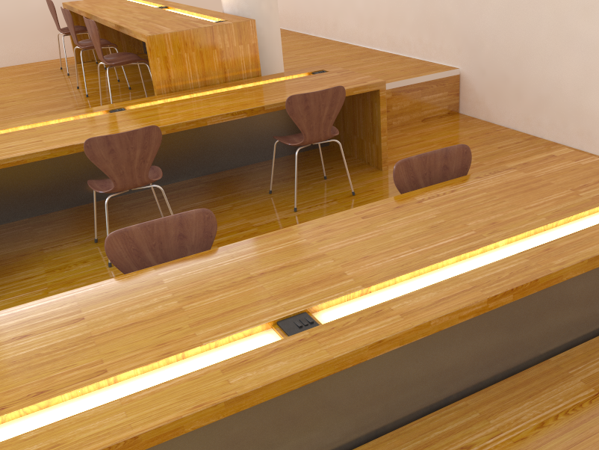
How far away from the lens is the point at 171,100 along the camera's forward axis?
169 inches

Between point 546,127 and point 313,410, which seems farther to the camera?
point 546,127

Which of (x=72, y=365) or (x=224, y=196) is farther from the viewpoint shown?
(x=224, y=196)

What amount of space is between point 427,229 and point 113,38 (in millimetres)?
5861

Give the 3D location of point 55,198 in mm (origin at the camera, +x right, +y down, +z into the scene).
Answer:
(-1557, -168, 4282)

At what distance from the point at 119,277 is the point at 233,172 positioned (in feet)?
8.77

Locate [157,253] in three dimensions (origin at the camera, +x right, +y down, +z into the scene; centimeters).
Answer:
(-49, 10, 229)

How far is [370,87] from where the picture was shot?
423cm

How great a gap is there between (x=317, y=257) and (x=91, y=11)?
461cm

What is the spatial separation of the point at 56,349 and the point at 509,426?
4.05 ft

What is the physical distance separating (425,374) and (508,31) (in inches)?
149

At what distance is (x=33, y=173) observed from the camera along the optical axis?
417 cm

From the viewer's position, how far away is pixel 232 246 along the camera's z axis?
2.24 m

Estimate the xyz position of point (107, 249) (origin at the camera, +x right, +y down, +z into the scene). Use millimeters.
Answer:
(-630, 80, 2199)

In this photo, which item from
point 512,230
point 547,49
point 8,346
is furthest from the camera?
point 547,49

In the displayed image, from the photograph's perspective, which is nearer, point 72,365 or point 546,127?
point 72,365

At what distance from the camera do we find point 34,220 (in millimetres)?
4197

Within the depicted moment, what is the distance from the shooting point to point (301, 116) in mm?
3796

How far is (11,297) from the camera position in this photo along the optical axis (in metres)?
3.31

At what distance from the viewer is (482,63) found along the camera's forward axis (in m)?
5.22

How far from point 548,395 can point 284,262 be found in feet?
2.88

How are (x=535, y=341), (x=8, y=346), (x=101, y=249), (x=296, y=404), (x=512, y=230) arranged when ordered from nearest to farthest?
(x=296, y=404), (x=8, y=346), (x=535, y=341), (x=512, y=230), (x=101, y=249)

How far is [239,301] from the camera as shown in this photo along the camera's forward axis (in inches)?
74.8
